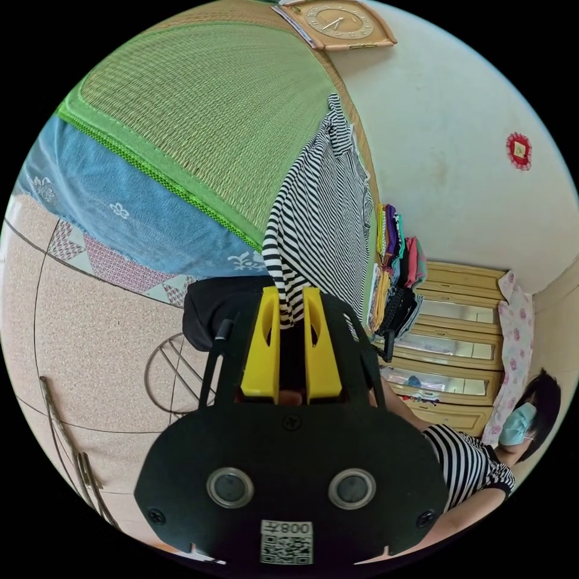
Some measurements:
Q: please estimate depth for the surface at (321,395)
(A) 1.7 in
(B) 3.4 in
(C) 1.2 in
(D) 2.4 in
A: (D) 2.4 in
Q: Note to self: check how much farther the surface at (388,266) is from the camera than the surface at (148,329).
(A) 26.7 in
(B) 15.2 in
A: (A) 26.7 in
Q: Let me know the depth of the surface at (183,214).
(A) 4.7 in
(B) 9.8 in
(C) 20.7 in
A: (A) 4.7 in
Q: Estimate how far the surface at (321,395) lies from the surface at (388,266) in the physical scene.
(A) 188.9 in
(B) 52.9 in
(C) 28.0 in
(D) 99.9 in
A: (B) 52.9 in
